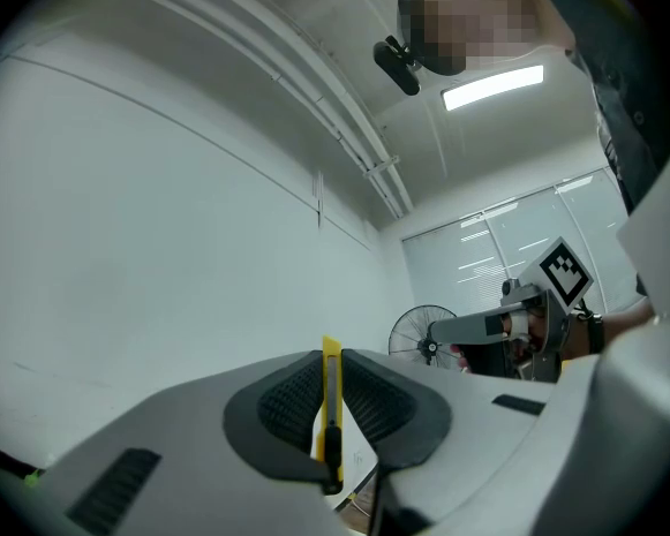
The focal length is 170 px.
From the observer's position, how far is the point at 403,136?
2043 millimetres

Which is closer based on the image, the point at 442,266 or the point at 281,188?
the point at 281,188

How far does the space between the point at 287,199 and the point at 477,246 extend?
2.03 m

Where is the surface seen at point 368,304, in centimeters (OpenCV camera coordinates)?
(30.4, 33.6, 155.1)

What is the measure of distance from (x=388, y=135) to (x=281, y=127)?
62.55 inches

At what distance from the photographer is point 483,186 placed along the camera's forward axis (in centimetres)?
169.4

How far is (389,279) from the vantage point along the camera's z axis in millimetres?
2187

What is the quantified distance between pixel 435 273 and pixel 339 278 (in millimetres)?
1293

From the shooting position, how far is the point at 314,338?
908 mm

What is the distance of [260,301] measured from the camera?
2.334 feet

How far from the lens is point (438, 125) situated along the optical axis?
1744 mm

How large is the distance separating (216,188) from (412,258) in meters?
2.10

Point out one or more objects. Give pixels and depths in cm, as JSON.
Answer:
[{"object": "yellow utility knife", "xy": [331, 406], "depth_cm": 9.8}]

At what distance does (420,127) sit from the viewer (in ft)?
6.07

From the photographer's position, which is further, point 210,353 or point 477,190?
point 477,190

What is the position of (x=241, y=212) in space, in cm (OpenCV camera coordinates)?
(-44.1, -26.2, 74.1)

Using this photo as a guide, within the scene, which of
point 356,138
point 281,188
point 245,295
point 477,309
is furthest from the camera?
point 477,309

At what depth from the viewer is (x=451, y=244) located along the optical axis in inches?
72.65
